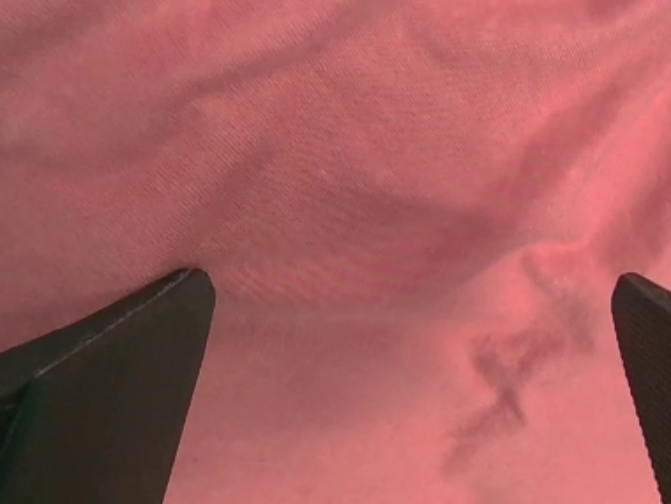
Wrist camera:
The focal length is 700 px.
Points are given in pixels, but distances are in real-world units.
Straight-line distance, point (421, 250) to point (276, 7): 2.7 in.
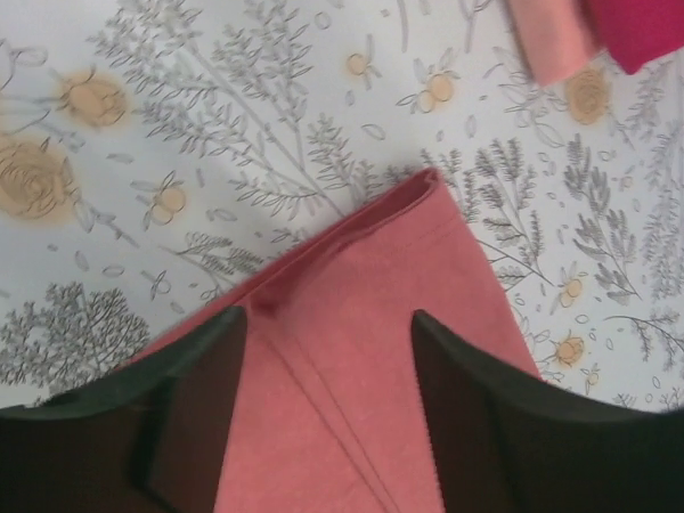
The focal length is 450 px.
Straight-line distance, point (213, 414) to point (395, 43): 6.8 in.
